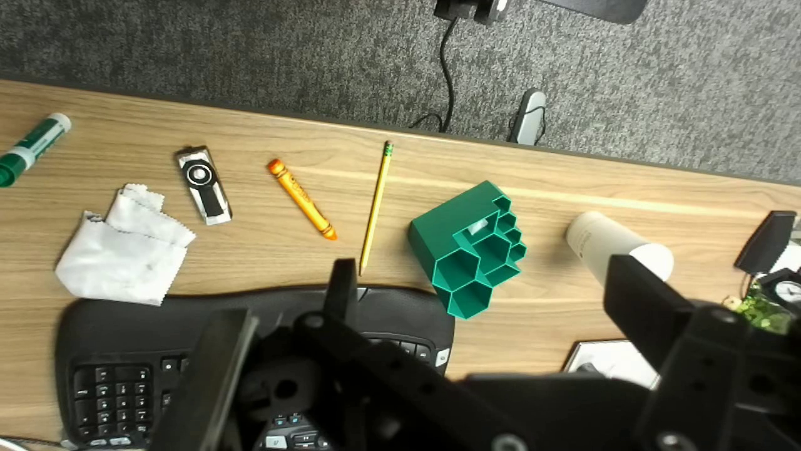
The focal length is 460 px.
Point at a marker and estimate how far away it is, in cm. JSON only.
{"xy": [276, 168], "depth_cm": 45.7}
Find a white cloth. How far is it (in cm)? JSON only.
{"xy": [123, 255], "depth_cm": 46.9}
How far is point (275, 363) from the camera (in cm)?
10.9
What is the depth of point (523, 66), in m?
1.214
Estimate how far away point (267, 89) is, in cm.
113.6
